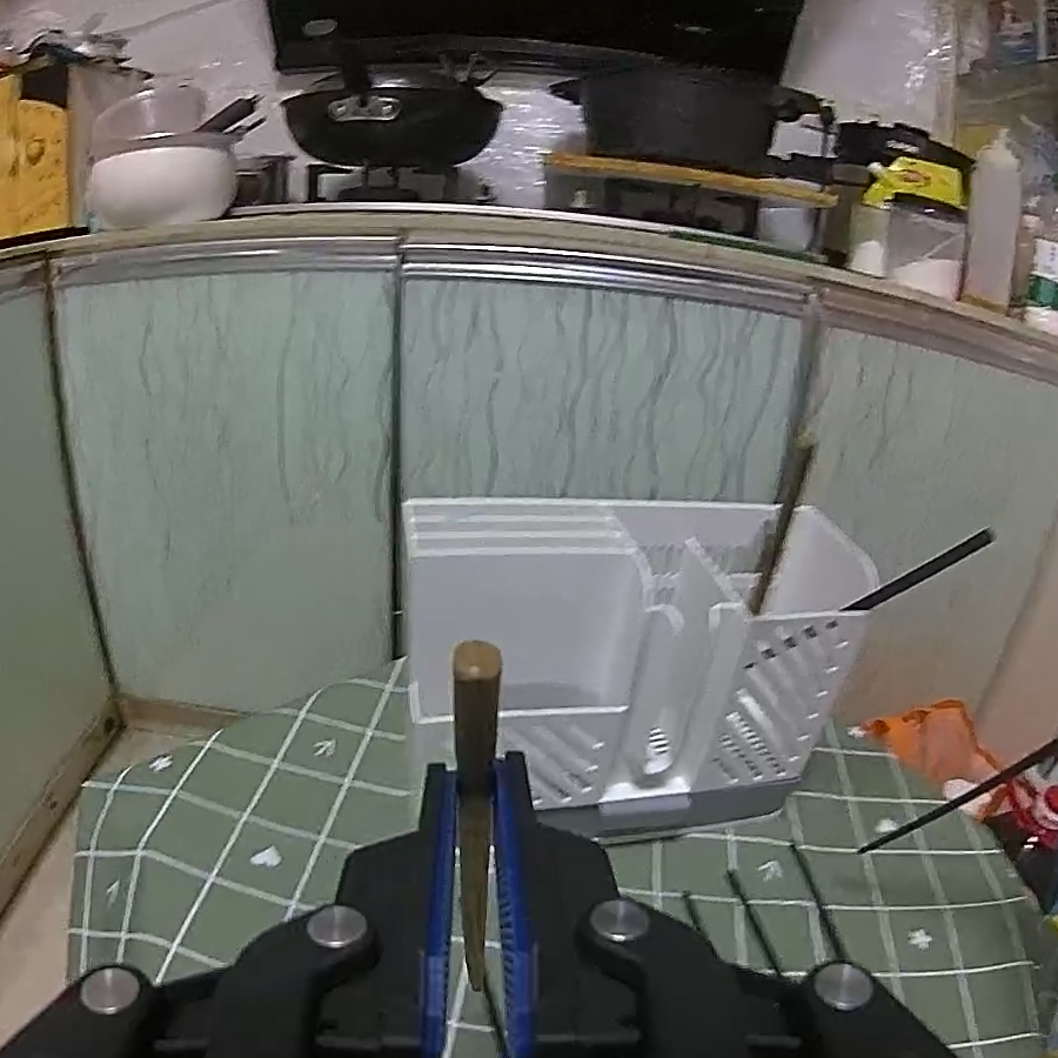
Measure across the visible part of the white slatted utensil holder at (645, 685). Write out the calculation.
Real span ≈ 16.4 cm
Opposite edges: (640, 502), (640, 801)
Span in pixels = 801 - 502 = 299 px
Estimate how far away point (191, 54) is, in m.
0.996
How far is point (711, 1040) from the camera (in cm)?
5.7
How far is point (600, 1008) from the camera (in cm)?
6.7
